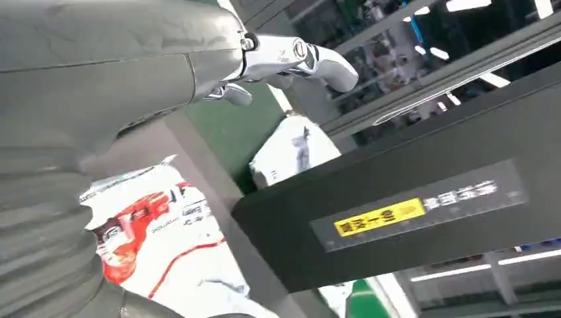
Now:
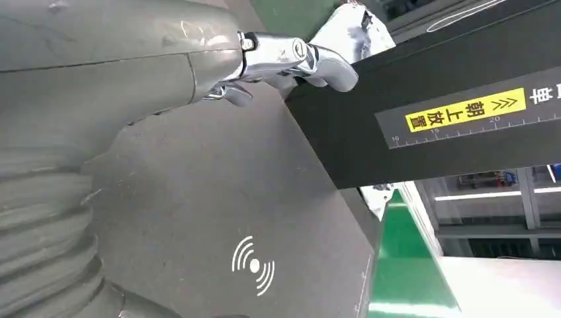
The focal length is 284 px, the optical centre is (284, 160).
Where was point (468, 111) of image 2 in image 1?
[383, 217]
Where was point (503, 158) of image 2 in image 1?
[422, 255]
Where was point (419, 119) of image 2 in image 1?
[346, 225]
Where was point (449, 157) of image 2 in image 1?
[379, 257]
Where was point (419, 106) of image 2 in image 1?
[344, 215]
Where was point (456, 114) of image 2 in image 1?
[374, 220]
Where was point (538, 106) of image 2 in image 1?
[432, 212]
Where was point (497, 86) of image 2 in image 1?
[400, 196]
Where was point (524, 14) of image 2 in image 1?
[400, 147]
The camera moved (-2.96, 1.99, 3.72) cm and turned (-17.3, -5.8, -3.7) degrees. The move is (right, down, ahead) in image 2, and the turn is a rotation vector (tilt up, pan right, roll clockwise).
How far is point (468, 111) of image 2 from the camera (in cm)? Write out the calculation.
Match in image 1: (383, 217)
Lens distortion: small
Corrected for the turn = (383, 217) rotated by (17.3, 5.8, 3.7) degrees = (413, 138)
Disparity in x = 413 - 468 = -55 px
Pixels from centre = 413 - 284 = 129 px
Depth = (focal length × move right - pixels from centre × move ahead) / disparity = (284 × (-2.96) - 129 × 3.72) / (-55) = (-840.64 - 479.88) / (-55) = -1320.52 / (-55) = 24.0 cm
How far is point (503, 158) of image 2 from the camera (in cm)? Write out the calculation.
Match in image 1: (422, 255)
Lens distortion: small
Corrected for the turn = (422, 255) rotated by (17.3, 5.8, 3.7) degrees = (446, 178)
Disparity in x = 446 - 503 = -57 px
Pixels from centre = 446 - 284 = 162 px
Depth = (focal length × move right - pixels from centre × move ahead) / disparity = (284 × (-2.96) - 162 × 3.72) / (-57) = (-840.64 - 602.64) / (-57) = -1443.28 / (-57) = 25.3 cm
